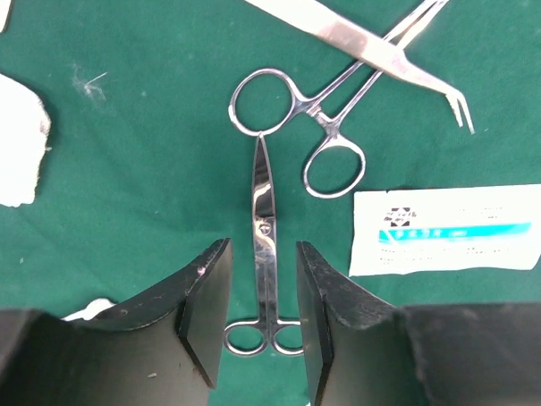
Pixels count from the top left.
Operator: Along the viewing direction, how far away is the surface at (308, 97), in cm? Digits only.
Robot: 13.9
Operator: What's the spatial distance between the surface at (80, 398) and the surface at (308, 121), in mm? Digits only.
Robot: 121
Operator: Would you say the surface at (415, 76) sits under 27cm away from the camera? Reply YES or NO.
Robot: YES
